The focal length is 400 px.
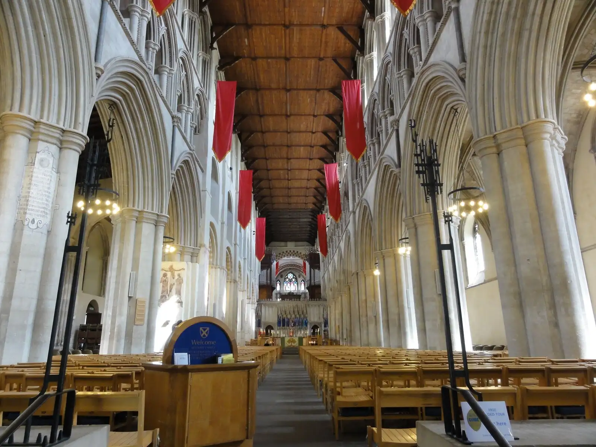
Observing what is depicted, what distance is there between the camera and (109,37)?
777 cm

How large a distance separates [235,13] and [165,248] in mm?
9678

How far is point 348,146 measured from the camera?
44.9 feet

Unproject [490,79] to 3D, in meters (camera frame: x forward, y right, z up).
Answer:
(6.96, 3.34, 2.50)

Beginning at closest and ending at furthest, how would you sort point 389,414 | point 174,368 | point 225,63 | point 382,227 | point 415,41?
point 174,368
point 389,414
point 415,41
point 382,227
point 225,63

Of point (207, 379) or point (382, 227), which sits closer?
point (207, 379)

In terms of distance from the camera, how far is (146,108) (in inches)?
402

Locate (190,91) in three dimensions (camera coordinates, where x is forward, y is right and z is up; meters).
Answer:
(13.70, -3.68, 4.49)

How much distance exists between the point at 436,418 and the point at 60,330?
13.4 m

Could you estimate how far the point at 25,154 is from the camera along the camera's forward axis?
6004 millimetres

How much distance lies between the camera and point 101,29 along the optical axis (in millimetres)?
7402

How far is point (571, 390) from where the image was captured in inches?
96.3

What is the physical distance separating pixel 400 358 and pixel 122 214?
7787 millimetres

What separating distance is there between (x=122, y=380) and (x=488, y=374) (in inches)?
124

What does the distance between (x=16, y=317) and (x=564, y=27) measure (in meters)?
9.27

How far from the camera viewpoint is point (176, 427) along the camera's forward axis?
2744mm

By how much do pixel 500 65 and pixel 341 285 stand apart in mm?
18792

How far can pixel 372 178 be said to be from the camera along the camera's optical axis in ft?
50.0

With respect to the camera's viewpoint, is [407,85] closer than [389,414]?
No

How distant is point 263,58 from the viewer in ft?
59.2

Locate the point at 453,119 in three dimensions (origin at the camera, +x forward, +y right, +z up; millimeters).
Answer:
(10117, 3917, 2613)

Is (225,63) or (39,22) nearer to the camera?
(39,22)

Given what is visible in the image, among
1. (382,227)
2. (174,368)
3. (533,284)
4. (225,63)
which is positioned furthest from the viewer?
(225,63)
